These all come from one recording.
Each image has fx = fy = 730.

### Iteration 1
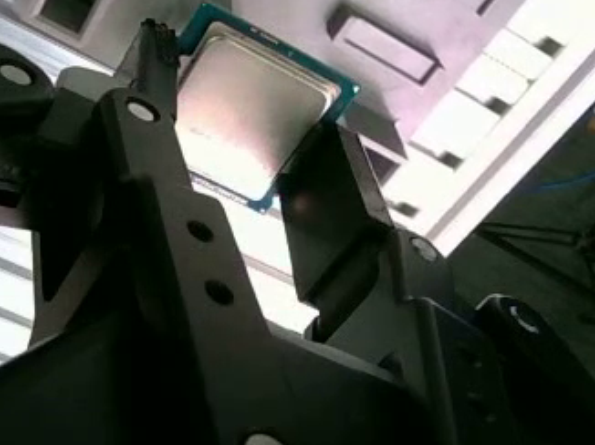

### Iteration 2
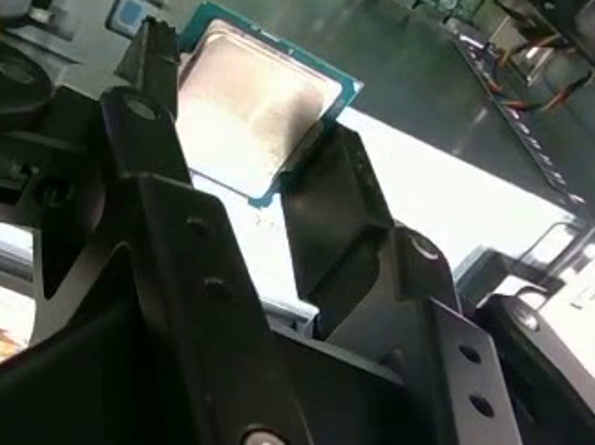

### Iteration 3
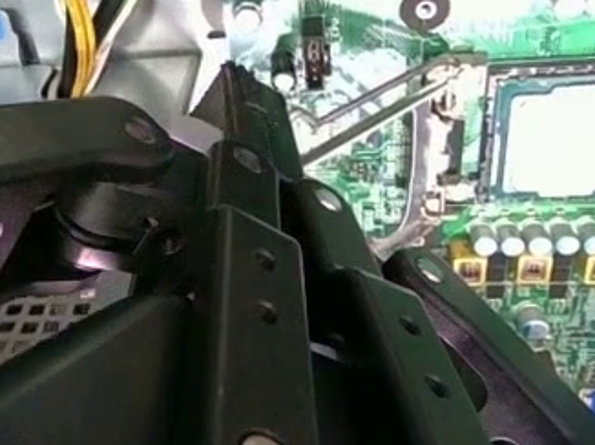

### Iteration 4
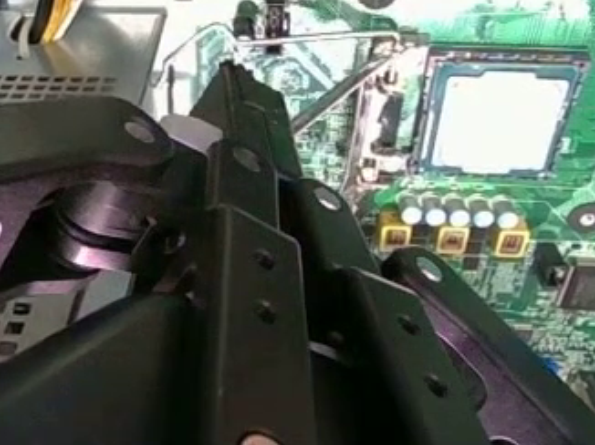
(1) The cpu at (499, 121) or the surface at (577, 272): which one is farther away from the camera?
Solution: surface at (577, 272)
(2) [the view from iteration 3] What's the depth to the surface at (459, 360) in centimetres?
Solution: 11.8
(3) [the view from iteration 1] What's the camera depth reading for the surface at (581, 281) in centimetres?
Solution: 159.7
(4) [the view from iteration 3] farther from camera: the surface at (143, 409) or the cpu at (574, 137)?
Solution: cpu at (574, 137)
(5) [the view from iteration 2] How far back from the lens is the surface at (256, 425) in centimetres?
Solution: 6.9
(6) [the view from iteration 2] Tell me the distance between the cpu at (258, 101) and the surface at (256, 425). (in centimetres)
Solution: 9.2
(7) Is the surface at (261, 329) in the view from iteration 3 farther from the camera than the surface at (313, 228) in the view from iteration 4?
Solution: no
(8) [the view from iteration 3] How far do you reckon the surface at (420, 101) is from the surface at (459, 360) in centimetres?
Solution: 9.2
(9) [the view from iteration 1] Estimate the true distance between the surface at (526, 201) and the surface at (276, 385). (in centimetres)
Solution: 151.7
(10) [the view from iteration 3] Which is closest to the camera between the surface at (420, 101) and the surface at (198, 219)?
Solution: surface at (198, 219)
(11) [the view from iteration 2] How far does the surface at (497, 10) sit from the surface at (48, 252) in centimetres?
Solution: 27.6
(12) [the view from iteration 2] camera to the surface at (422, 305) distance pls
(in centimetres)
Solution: 10.9
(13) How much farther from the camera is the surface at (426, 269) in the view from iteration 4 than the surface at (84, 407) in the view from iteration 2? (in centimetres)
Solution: 6.0
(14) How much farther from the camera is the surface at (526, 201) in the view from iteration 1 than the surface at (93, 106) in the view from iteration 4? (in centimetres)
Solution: 141.5
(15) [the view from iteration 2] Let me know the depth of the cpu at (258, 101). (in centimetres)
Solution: 14.9
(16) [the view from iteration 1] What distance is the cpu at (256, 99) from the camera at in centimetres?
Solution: 15.5
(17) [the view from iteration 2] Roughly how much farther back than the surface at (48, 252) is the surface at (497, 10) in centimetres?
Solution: 22.4
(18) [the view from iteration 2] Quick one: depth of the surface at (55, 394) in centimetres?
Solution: 6.8
